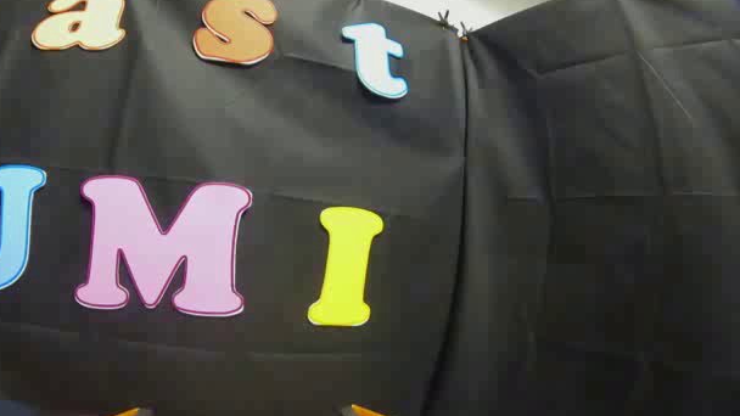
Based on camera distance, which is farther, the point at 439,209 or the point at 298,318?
the point at 439,209

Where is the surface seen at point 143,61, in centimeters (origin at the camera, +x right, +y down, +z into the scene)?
(-46.2, -39.1, 72.0)

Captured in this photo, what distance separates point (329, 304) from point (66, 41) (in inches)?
36.63

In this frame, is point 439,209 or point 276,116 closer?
point 276,116

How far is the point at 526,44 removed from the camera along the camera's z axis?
102.1 centimetres

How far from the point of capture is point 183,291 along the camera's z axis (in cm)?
69.5

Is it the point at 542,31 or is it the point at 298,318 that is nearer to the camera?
the point at 298,318

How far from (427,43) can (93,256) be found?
3.694 feet

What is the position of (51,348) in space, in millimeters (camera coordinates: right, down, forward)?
(-600, 310, 542)

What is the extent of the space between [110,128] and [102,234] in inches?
10.12

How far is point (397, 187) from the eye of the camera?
38.51 inches

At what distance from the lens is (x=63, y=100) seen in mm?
630

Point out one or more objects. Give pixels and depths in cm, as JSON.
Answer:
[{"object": "black cloth wall", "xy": [551, 282], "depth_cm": 87.3}]

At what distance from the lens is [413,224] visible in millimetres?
986

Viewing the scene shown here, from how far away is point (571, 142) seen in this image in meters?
0.896

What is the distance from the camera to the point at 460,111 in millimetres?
1138

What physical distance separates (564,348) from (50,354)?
1110 millimetres

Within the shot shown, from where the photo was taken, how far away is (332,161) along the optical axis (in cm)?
90.5
